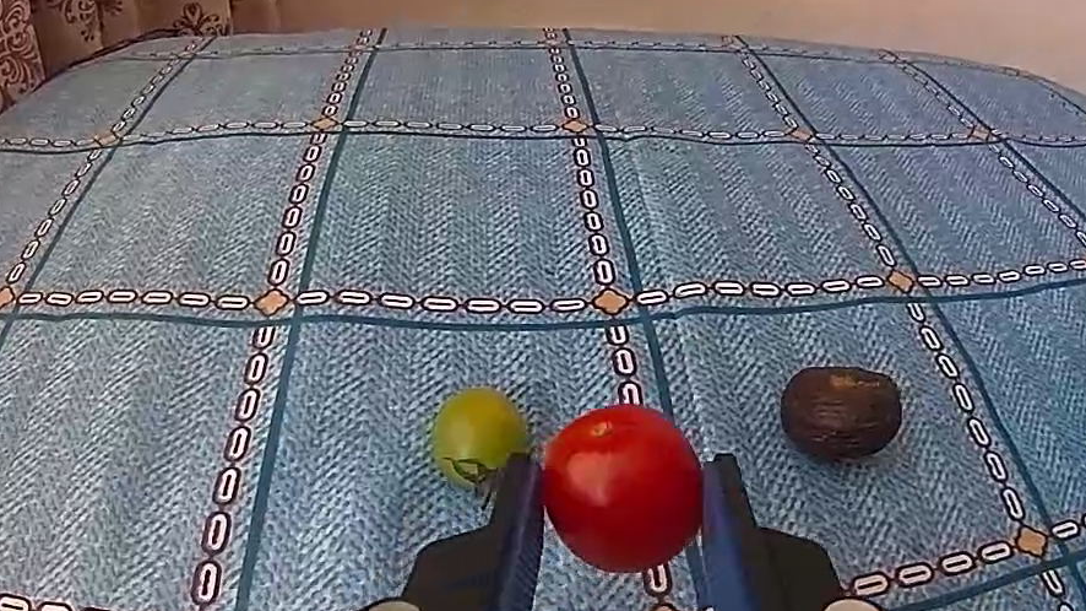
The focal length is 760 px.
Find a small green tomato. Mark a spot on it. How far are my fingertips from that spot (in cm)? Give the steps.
Where the fingertips would meet: at (613, 489), depth ≈ 13.1 cm
Small green tomato: at (477, 430), depth ≈ 20.9 cm
Ahead = object depth − fingertip depth = 20.9 − 13.1 = 7.8 cm
Right of the fingertips ≈ -3.9 cm
Down from the fingertips ≈ 0.4 cm
Total distance = √(ahead² + right² + down²) = √(7.8² + (-3.9)² + 0.4²) = 8.7 cm
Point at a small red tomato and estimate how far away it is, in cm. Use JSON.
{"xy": [620, 474], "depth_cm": 12.1}
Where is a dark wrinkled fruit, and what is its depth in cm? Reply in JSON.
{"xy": [839, 414], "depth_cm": 22.4}
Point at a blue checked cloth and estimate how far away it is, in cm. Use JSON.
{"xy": [123, 407], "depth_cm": 21.2}
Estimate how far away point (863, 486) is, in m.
0.23
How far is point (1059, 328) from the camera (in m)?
0.30
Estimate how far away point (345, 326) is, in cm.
25.5
